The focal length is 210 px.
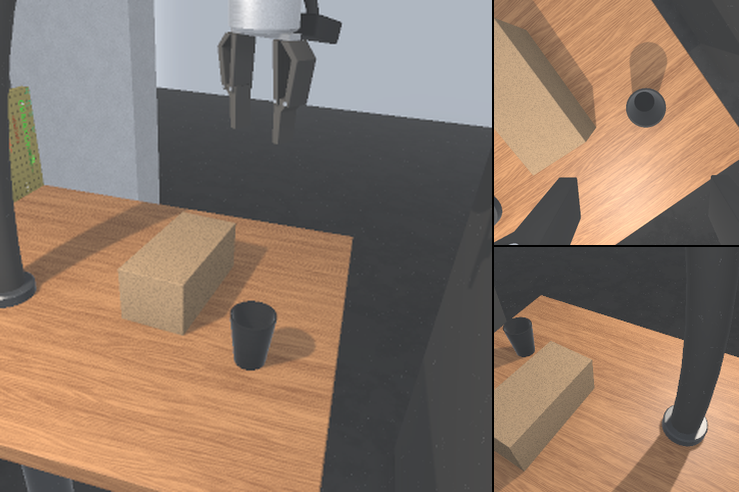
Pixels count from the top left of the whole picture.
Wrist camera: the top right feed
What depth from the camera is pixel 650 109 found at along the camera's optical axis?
1.420ft

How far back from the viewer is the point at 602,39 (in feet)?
1.360

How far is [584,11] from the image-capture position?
1.334 ft

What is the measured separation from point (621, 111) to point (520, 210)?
12.70 inches

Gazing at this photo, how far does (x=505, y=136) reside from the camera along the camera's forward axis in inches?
14.70

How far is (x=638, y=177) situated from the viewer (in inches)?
18.67

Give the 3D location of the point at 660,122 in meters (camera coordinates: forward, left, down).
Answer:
(0.441, -0.093, 0.001)

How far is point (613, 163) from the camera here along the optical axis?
47.2 centimetres

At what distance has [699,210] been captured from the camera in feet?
3.911

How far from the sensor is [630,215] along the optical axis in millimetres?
498

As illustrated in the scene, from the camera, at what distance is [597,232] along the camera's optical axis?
1.690ft

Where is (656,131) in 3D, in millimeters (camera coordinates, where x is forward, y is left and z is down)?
(446, -84, 18)

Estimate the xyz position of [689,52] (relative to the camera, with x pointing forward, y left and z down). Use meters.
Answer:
(1.003, -0.355, -0.339)
